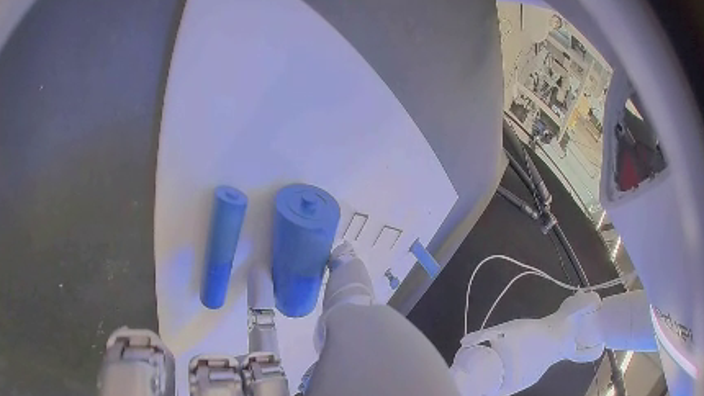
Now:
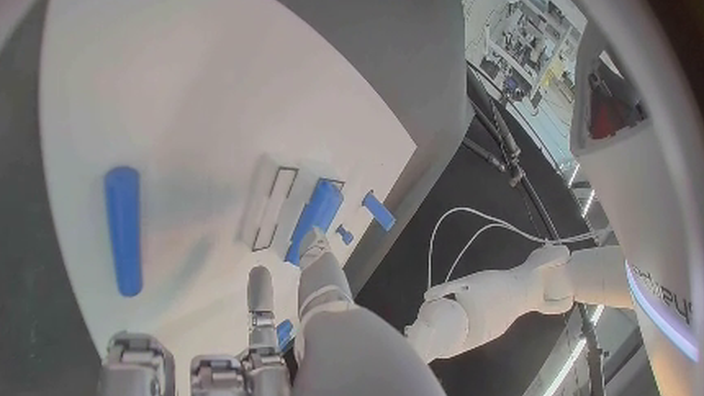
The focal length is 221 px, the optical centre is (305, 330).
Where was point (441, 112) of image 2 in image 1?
[481, 162]
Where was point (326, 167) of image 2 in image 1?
[386, 215]
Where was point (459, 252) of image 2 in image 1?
[494, 300]
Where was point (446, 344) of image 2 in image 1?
[480, 391]
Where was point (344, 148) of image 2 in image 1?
[401, 197]
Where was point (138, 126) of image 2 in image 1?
[246, 152]
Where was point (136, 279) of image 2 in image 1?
[222, 293]
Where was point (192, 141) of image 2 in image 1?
[287, 176]
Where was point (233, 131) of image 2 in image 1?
[319, 174]
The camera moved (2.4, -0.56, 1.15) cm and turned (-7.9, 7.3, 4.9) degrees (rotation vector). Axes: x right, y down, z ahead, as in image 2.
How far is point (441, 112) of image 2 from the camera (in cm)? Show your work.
Match in image 1: (481, 162)
Lens distortion: too large to triangulate
Estimated depth: about 24.7 cm
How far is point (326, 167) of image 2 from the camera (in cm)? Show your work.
Match in image 1: (386, 215)
Lens distortion: too large to triangulate
Estimated depth: about 16.6 cm
